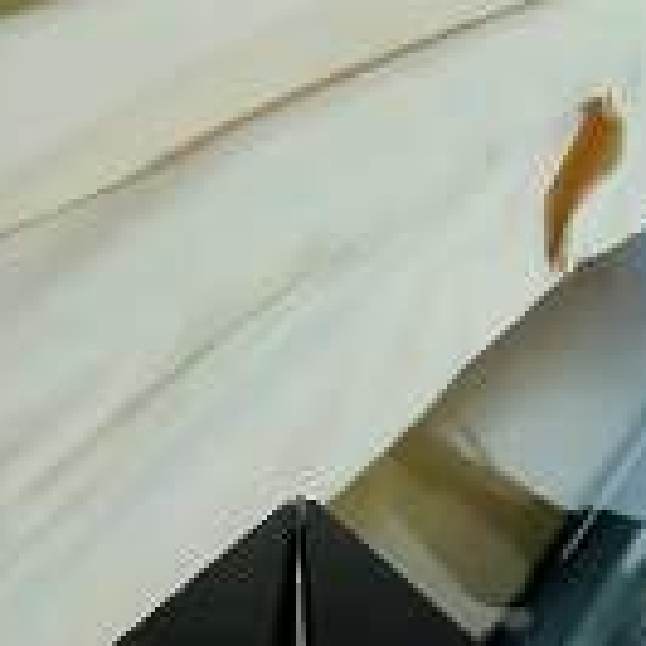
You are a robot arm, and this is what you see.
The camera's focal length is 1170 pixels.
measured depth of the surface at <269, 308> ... 0.324 metres
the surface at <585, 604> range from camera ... 0.621 metres
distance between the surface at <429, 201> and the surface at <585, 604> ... 0.323 metres
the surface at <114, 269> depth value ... 0.269 metres
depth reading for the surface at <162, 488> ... 0.300 metres
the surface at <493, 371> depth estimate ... 0.523 metres
